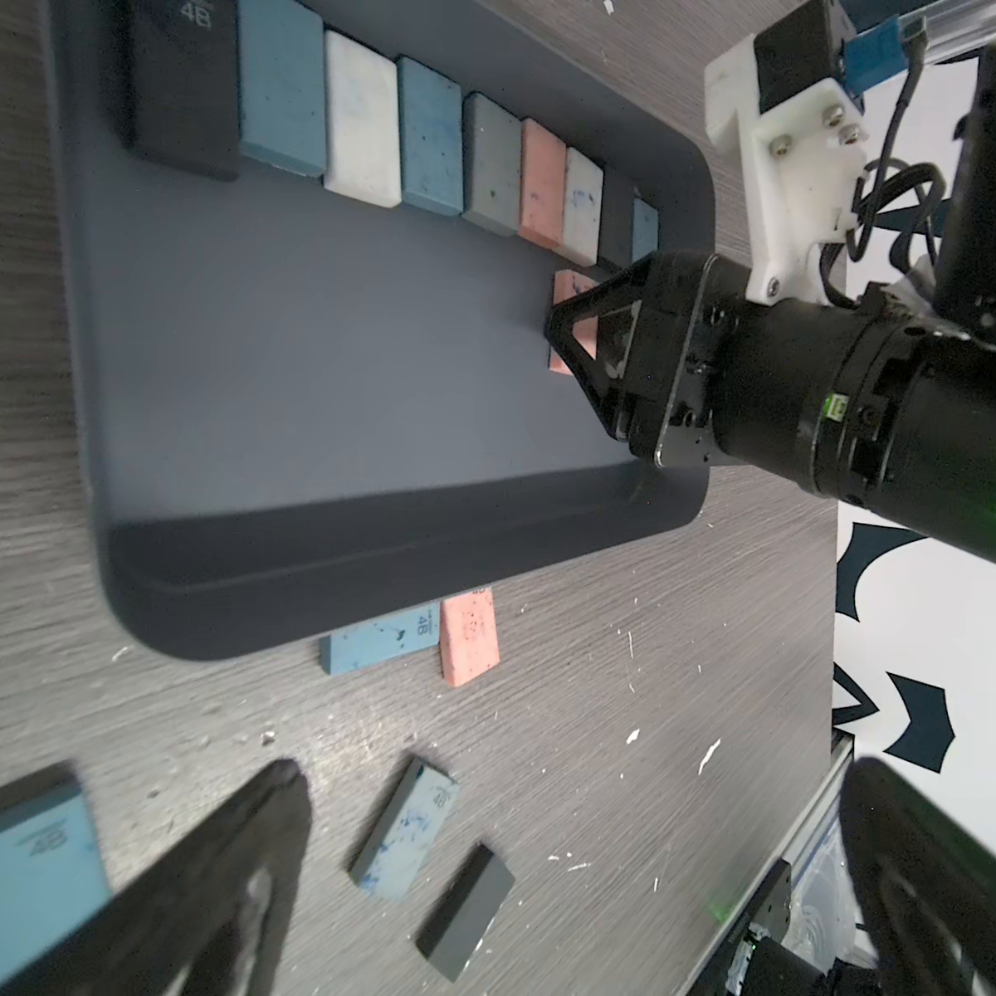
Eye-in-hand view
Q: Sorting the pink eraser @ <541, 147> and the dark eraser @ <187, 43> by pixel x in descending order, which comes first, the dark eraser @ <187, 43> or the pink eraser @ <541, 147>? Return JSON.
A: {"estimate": "the pink eraser"}
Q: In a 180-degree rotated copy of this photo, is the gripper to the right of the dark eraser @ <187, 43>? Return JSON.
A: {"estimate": "no"}
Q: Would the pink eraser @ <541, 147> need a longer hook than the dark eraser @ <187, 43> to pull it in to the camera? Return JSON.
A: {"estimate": "yes"}
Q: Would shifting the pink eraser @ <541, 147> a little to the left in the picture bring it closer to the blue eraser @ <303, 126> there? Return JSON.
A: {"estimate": "yes"}
